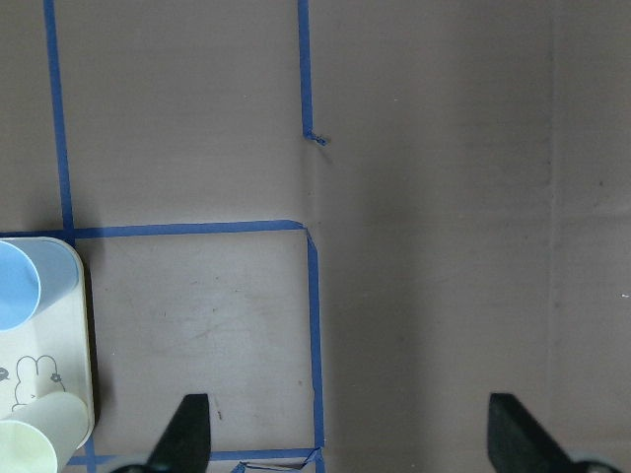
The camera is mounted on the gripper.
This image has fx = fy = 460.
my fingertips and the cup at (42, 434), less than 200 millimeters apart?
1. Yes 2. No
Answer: 2.
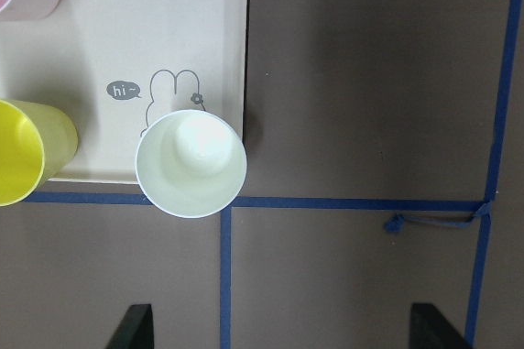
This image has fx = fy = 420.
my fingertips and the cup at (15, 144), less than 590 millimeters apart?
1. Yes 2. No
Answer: 1.
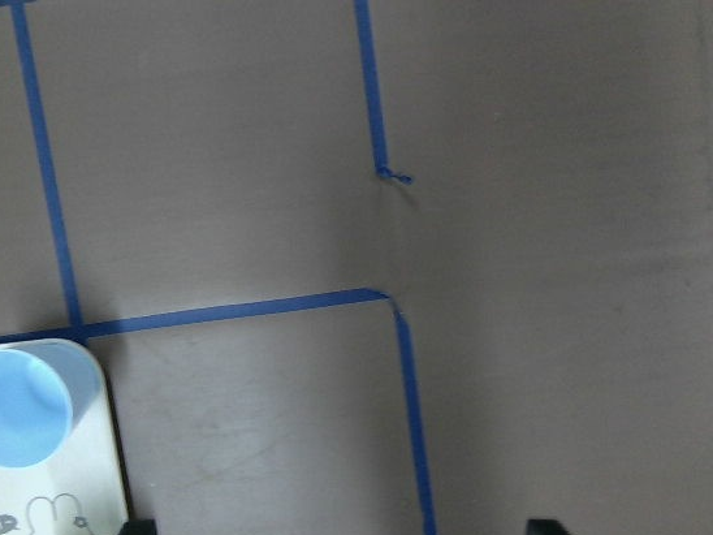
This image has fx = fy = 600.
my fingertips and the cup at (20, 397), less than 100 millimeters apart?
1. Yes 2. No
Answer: 2.
